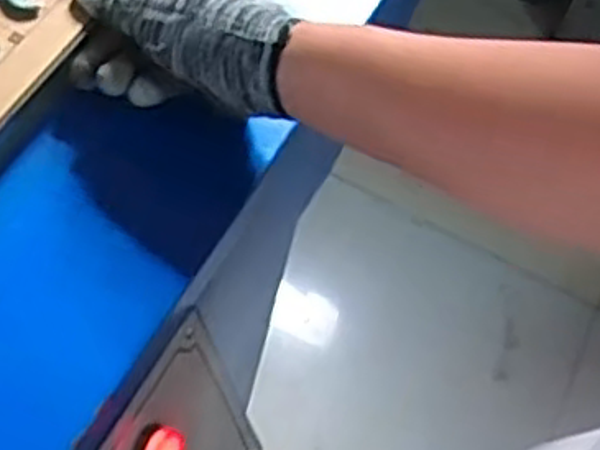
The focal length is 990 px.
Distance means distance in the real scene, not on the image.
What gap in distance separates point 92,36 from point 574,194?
0.937 feet

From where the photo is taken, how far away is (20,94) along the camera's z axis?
20.97 inches

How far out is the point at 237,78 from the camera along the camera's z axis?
522 millimetres

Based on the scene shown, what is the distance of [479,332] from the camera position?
1.685 metres

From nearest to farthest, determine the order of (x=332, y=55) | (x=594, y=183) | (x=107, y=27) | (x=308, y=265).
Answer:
(x=594, y=183), (x=332, y=55), (x=107, y=27), (x=308, y=265)

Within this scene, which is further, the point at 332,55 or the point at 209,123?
the point at 209,123

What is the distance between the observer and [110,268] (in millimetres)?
522

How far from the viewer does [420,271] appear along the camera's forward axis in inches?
65.12

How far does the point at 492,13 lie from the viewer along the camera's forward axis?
1.800 m

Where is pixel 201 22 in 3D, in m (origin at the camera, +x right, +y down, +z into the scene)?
(-0.052, -0.108, 0.520)

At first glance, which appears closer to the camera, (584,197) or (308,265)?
(584,197)

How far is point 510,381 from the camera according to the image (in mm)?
1683

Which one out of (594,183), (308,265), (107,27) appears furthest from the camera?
(308,265)

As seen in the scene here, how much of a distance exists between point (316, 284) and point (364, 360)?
155 millimetres

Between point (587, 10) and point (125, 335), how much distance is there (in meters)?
1.694

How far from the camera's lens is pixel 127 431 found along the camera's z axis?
1.817 feet

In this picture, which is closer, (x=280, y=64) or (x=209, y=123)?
(x=280, y=64)

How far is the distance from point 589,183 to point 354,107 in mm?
120

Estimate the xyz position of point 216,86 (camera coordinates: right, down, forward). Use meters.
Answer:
(-0.045, -0.075, 0.529)

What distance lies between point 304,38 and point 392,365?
125.9cm

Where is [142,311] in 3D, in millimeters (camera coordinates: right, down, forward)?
(-82, 45, 514)

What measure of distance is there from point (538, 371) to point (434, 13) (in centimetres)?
63.0

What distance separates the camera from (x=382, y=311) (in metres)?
1.693
